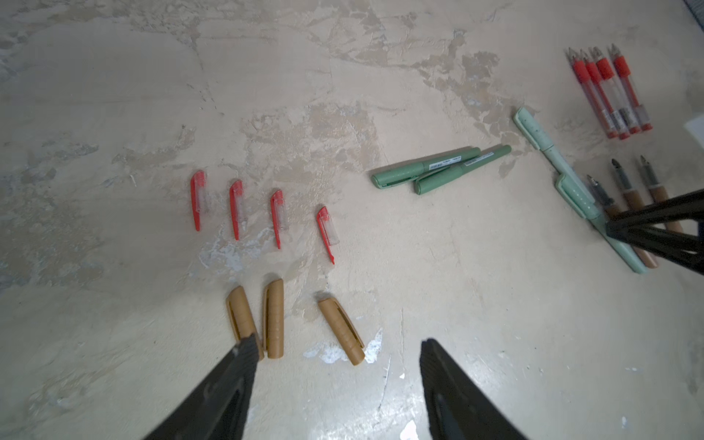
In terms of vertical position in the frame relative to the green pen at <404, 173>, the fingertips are further down.
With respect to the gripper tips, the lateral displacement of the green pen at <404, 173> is 7.2 cm right.
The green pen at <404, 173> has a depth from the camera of 25.8 cm.
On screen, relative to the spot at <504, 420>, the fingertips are higher.
